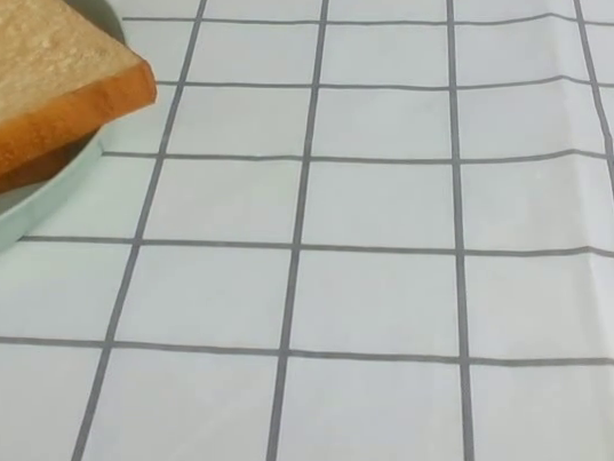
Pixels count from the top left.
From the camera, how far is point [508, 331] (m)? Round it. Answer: about 0.27 m
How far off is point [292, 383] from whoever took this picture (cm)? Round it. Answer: about 27 cm
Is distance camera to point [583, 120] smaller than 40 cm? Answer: yes
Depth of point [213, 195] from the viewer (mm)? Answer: about 321 mm
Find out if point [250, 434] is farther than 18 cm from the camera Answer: yes
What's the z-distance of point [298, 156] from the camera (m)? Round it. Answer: about 0.33 m
